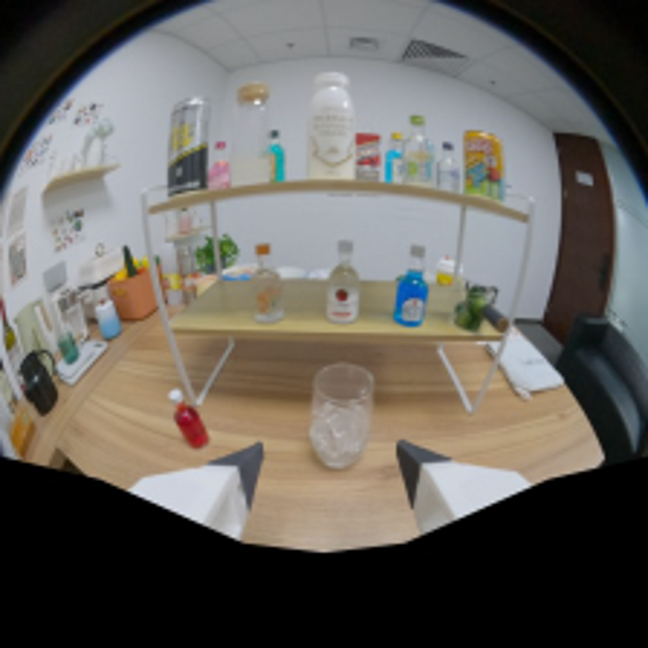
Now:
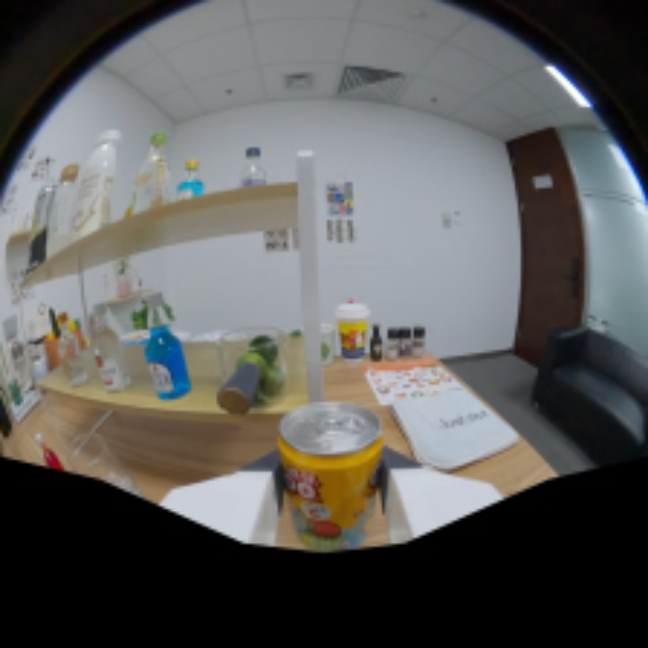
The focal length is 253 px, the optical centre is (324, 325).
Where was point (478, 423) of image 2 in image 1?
[540, 366]
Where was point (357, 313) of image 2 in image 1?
[455, 269]
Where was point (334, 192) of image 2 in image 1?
hidden
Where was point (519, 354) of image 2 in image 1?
[546, 327]
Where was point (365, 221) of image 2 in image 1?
hidden
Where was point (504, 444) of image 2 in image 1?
[556, 382]
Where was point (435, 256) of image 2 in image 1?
[485, 220]
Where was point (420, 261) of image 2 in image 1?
[472, 223]
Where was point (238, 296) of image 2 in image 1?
[298, 236]
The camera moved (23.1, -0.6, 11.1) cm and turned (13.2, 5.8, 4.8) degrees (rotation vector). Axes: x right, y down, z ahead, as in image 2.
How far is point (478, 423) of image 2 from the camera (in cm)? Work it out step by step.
Same point in image 1: (540, 366)
Lens distortion: too large to triangulate
Depth by eye ≈ 34.1 cm
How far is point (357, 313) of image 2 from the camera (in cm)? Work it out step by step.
Same point in image 1: (455, 269)
Lens distortion: too large to triangulate
Depth by eye ≈ 62.2 cm
